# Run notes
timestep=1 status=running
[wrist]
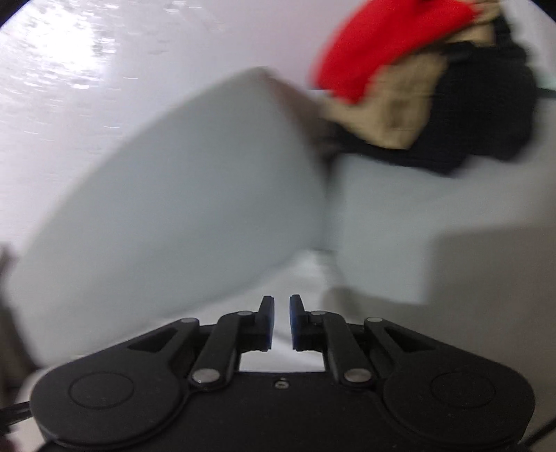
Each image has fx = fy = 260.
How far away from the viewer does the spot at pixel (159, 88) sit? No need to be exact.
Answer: 36 cm
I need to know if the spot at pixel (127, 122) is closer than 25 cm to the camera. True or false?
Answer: False
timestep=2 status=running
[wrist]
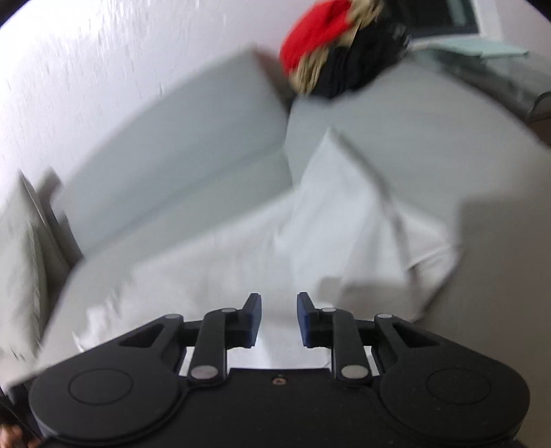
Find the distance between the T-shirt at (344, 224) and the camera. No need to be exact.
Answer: 21 cm
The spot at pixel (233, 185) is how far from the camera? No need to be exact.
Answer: 45 cm
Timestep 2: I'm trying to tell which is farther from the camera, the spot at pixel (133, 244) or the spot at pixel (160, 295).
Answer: The spot at pixel (133, 244)
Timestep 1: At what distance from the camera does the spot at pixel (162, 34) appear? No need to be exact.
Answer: 31 cm
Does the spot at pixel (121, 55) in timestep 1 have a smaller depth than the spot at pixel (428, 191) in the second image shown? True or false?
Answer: False
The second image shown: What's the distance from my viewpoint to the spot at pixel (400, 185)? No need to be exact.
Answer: 19 cm
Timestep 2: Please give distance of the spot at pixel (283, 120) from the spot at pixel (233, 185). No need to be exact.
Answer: 17 cm
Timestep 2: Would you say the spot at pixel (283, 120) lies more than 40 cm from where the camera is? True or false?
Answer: True
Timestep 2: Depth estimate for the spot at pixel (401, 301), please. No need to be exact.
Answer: 15 cm
